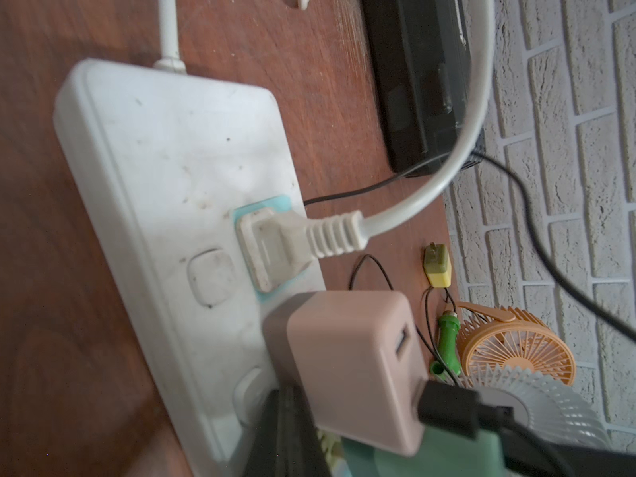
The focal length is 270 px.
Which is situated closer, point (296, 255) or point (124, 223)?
point (124, 223)

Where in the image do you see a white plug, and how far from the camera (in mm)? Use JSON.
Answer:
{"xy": [274, 248], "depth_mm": 89}

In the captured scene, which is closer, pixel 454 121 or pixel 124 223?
pixel 124 223

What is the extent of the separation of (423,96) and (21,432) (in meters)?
0.346

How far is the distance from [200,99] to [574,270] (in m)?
0.712

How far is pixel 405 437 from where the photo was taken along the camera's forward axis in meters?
0.080

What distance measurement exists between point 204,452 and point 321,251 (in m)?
0.067

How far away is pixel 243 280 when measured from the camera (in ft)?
0.285

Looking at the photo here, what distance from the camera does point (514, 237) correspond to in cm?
59.6

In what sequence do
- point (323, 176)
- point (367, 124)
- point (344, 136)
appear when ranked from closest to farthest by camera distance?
point (323, 176), point (344, 136), point (367, 124)

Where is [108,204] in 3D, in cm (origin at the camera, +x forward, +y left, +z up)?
(6.3, 5.4, 0.8)

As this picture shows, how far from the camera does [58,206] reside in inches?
2.66

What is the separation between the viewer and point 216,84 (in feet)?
0.286

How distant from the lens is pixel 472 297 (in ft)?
2.188

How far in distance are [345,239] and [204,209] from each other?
4.4cm

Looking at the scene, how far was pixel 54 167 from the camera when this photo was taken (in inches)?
2.66

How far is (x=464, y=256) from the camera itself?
653mm

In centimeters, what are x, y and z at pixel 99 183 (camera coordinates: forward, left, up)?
(6.2, 5.6, 1.3)
